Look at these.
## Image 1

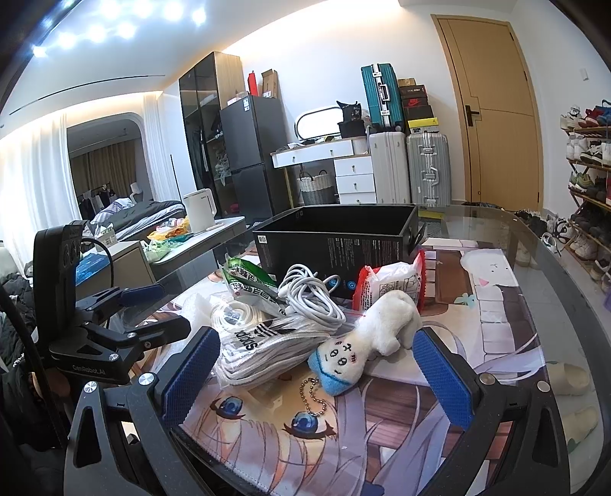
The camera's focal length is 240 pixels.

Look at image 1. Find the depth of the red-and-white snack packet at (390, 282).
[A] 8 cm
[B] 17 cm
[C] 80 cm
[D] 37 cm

B

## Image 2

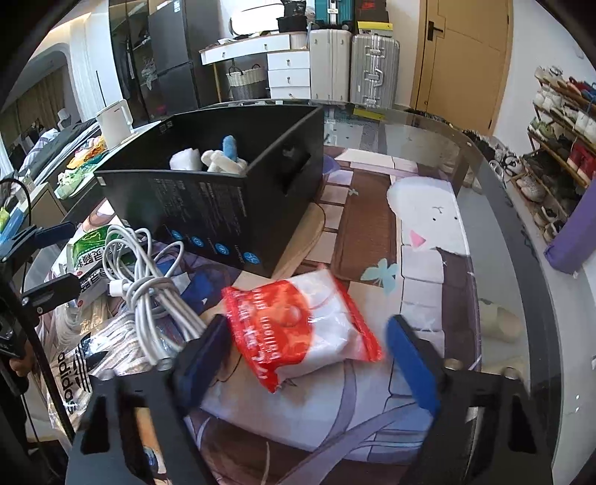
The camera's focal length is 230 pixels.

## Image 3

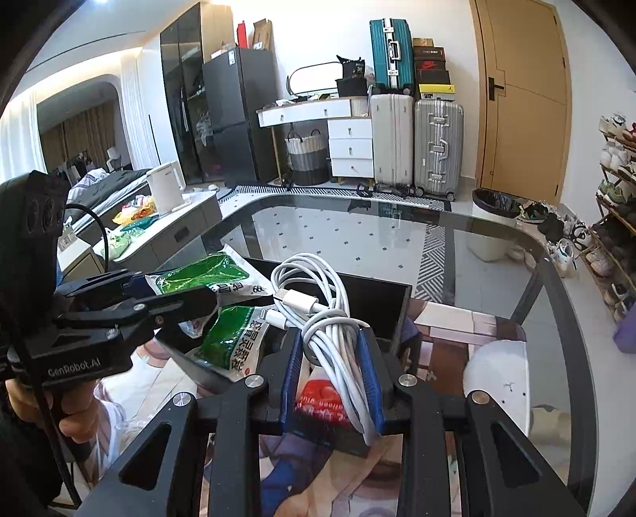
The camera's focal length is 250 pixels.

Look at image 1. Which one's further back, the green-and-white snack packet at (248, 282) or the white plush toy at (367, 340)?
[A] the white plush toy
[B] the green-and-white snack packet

B

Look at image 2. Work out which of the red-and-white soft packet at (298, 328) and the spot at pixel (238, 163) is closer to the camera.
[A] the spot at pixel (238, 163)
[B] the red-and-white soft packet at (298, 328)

B

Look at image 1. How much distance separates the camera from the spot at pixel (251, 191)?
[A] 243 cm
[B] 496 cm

A

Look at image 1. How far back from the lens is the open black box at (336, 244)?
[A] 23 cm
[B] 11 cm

A

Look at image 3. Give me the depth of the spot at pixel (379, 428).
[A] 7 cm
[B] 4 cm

A

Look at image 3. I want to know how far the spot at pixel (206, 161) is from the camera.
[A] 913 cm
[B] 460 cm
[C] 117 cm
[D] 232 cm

D

